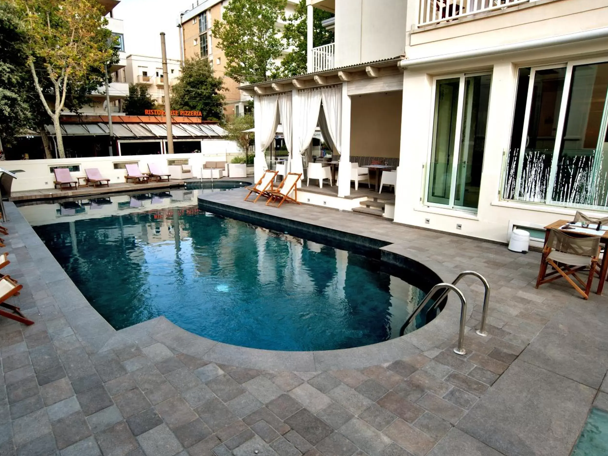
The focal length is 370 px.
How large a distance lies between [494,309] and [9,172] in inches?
455

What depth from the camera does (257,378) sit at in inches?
121

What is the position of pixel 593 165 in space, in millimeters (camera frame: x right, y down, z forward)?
(4697, -1008, 6160)

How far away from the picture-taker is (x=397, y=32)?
10681mm

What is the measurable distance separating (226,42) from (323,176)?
1708 cm

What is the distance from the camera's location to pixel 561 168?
647cm

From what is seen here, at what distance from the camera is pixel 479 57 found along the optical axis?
268 inches

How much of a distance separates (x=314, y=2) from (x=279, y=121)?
4001 mm

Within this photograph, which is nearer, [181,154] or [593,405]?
[593,405]

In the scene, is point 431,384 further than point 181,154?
No

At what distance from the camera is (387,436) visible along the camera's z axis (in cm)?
248

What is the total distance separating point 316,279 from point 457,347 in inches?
128

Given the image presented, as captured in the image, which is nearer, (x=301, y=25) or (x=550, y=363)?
(x=550, y=363)

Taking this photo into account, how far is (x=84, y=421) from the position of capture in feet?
8.34

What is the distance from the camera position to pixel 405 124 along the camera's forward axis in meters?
8.14

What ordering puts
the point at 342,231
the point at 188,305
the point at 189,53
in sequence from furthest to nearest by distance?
the point at 189,53
the point at 342,231
the point at 188,305

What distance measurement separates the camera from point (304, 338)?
15.3ft

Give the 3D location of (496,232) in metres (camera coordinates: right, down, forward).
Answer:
(3.64, 0.08, 7.10)

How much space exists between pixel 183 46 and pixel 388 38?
117 ft

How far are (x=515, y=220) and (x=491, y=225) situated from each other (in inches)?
16.6

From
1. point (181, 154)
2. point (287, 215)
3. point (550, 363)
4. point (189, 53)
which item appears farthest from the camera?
point (189, 53)

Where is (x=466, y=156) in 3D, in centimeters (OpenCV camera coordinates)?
(330, -145, 760)

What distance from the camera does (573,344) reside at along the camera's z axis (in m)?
3.68
